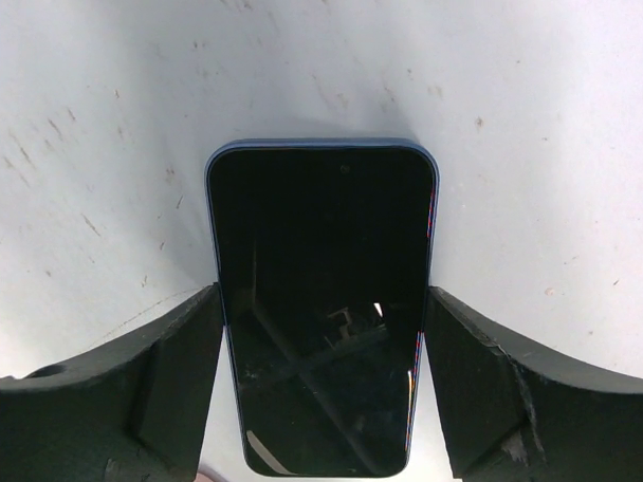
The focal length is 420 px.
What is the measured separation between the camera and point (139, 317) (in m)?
0.157

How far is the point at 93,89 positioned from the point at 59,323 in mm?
92

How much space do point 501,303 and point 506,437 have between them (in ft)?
0.259

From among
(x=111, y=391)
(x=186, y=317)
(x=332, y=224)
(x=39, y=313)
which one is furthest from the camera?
(x=39, y=313)

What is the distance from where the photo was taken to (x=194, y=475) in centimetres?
11.3

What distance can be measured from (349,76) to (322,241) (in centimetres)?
5.1

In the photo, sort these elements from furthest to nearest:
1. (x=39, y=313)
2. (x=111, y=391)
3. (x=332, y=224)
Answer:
(x=39, y=313) > (x=332, y=224) > (x=111, y=391)

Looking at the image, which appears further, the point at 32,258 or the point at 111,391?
the point at 32,258

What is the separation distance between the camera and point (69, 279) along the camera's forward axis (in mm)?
152

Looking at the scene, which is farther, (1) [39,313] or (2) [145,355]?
(1) [39,313]

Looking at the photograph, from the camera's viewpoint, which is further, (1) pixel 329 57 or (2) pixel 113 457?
(1) pixel 329 57

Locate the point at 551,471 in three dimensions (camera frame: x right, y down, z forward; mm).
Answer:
(38, 38, 67)

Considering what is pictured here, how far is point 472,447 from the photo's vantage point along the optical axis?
0.097 meters

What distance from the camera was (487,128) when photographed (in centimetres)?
12.7

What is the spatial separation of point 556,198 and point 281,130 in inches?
3.63

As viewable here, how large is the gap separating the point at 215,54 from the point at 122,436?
0.101 metres

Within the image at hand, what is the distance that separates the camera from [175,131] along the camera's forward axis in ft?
0.425

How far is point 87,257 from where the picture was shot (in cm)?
14.8

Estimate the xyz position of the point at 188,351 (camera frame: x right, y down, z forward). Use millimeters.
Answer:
(-35, 29, 108)

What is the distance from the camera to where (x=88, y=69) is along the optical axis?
12.3 centimetres

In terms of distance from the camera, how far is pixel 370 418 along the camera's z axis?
0.541ft

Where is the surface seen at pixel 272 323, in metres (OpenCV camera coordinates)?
(-0.018, 0.030, 0.148)

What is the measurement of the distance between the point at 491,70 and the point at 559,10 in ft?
0.076
